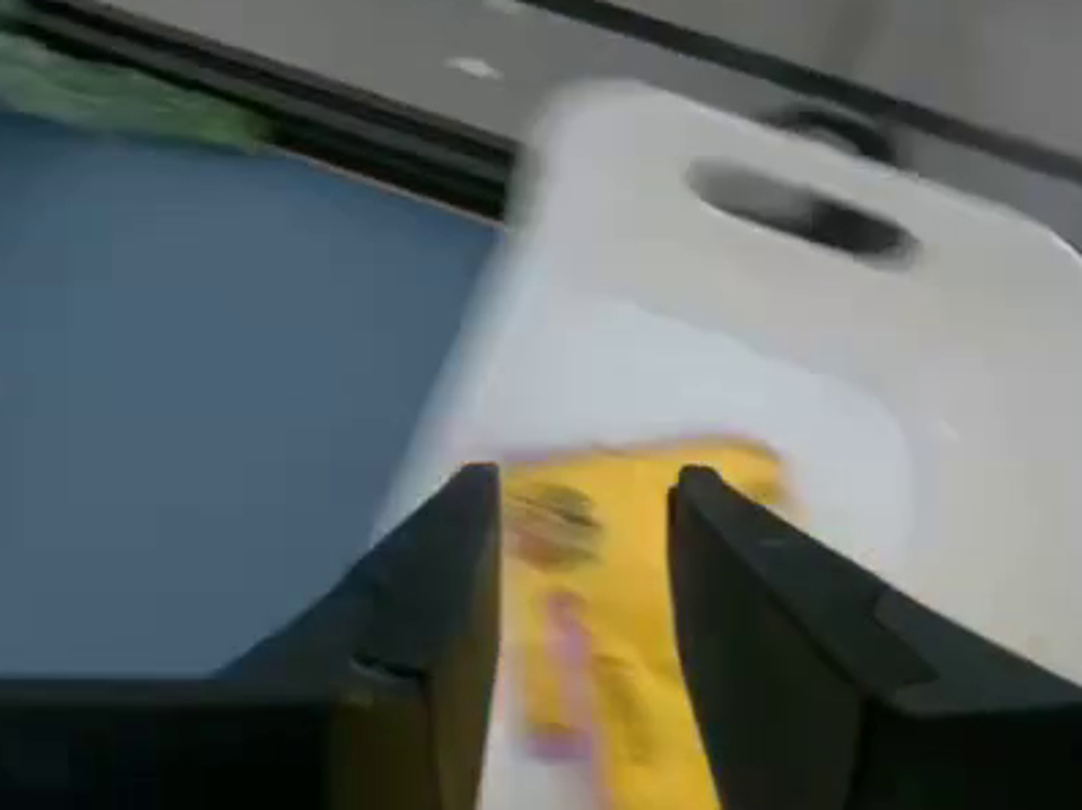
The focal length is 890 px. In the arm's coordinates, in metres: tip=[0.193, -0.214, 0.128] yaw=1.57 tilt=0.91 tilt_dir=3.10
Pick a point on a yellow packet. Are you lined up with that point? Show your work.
Yellow packet: pixel (584, 574)
Spot straight below the gripper: (528, 681)
Error right in the image ≈ 0.014 m
Error up in the image ≈ 0.025 m
Image right, in the arm's axes = (cos(yaw), sin(yaw)) = (cos(1.57), sin(1.57)) = (0.001, 1.000)
Image up, in the arm's axes = (-sin(yaw), cos(yaw)) = (-1.000, 0.001)
Move = error right · image right + error up · image up = 0.014 · (0.001, 1.000) + 0.025 · (-1.000, 0.001) = (-0.025, 0.014) m
Target = tip + move = (0.193, -0.214) + (-0.025, 0.014) = (0.168, -0.200) m
Distance to move = √((-0.025)² + 0.014²) = 0.029 m
Lined up (within 0.02 m)? 0.029 ≥ 0.02, so no
